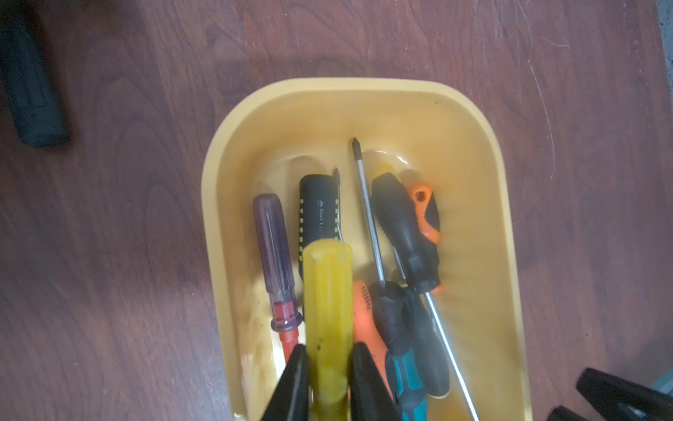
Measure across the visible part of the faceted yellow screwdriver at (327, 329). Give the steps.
Actual span ≈ 1.4 cm
Edge pixels: (306, 330), (352, 328)
Apparent span = √((352 - 306)² + (330 - 328)²) = 46 px
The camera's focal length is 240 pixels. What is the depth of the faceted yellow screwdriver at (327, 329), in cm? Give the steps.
Depth = focal length × actual span / apparent span = 240 × 1.4 / 46 = 7.3 cm
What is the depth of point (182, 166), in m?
0.154
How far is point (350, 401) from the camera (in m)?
0.063
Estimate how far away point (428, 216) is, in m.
0.178
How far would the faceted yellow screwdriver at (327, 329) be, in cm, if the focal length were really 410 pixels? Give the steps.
Depth = focal length × actual span / apparent span = 410 × 1.4 / 46 = 12.5 cm
